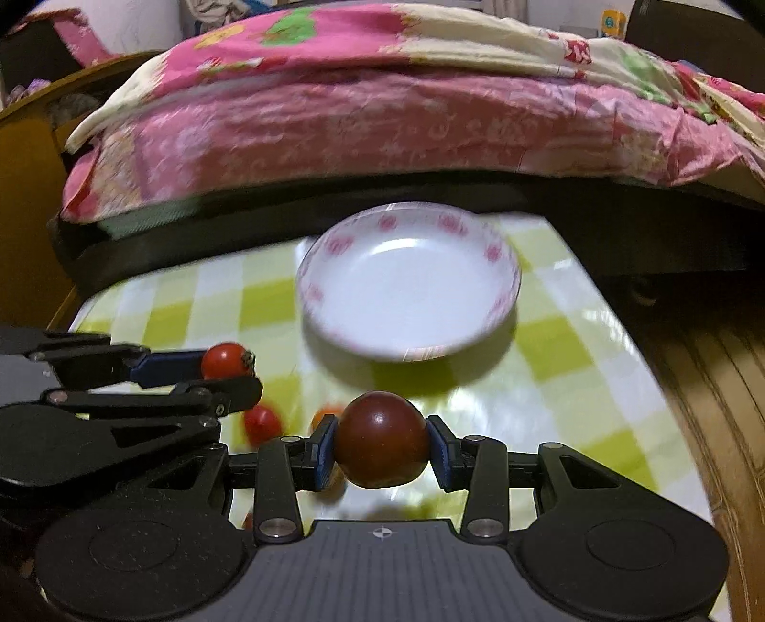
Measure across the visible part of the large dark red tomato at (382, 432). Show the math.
Actual span ≈ 3.5 cm
Edges: (382, 392), (382, 487)
Apparent span = 487 - 392 = 95 px
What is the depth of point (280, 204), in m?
0.334
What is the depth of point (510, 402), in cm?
23.2
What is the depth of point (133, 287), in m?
0.343
